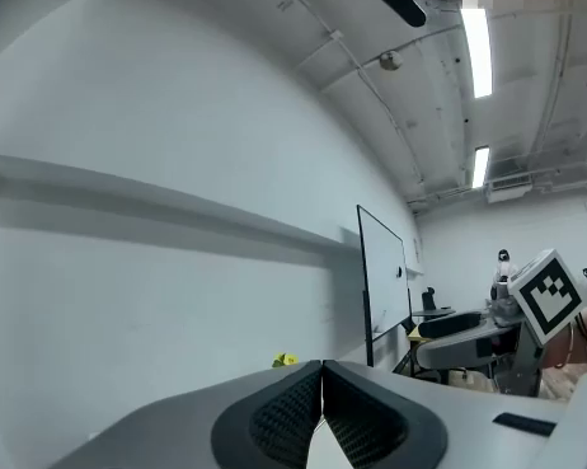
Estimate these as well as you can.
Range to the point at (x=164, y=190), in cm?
58.1 cm
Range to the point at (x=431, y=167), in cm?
325.7 cm
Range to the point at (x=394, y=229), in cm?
259.7 cm
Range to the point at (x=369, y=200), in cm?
199.7 cm
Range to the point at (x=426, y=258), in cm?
423.9 cm
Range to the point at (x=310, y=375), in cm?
8.6 cm
